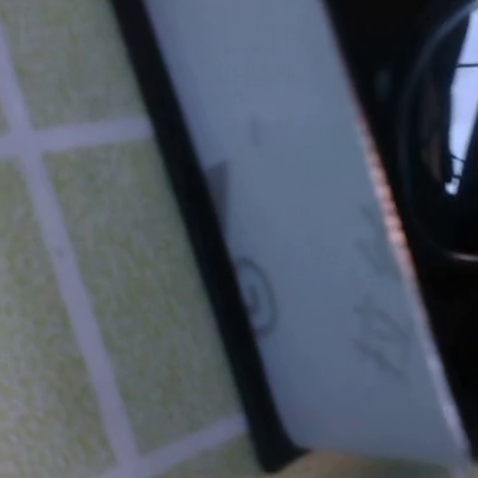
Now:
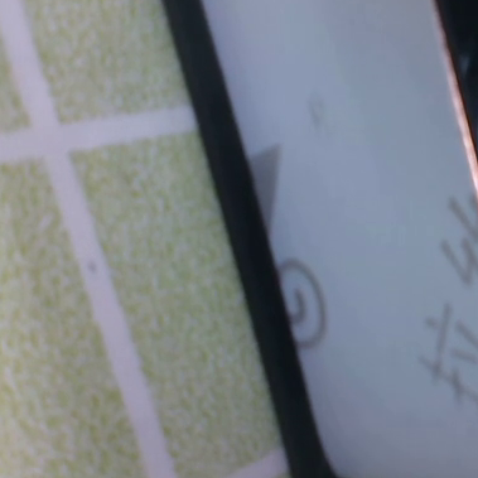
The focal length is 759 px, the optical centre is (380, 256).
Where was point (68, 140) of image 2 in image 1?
[40, 144]
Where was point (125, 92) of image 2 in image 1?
[91, 103]
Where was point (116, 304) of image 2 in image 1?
[81, 285]
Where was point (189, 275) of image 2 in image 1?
[146, 262]
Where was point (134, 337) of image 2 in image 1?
[96, 314]
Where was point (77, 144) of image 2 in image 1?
[48, 147]
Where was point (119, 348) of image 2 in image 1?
[83, 323]
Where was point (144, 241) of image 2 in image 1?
[106, 231]
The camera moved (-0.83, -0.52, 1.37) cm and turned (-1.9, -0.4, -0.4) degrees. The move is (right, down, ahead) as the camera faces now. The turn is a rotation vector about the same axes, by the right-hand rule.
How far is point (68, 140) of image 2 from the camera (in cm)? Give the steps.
Same point in image 1: (40, 144)
Lens distortion: small
Without the rotation = (40, 144) rotated by (1.9, 0.4, 0.4) degrees = (45, 116)
Shift in y = 116 - 140 = -24 px
Pixels from centre = 116 - 256 = -140 px
Depth = (focal length * move down - pixels from centre * move ahead) / shift = (759 * (-0.52) - (-140) * 1.37) / (-24) = (-394.68 - (-191.8)) / (-24) = -202.88 / (-24) = 8.5 cm
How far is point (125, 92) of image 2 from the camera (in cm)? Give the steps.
Same point in image 1: (91, 103)
Lens distortion: small
Without the rotation = (91, 103) rotated by (1.9, 0.4, 0.4) degrees = (96, 75)
Shift in x = 96 - 125 = -29 px
Pixels from centre = 96 - 380 = -284 px
Depth = (focal length * move right - pixels from centre * move ahead) / shift = (759 * (-0.83) - (-284) * 1.37) / (-29) = (-629.97 - (-389.08)) / (-29) = -240.89 / (-29) = 8.3 cm
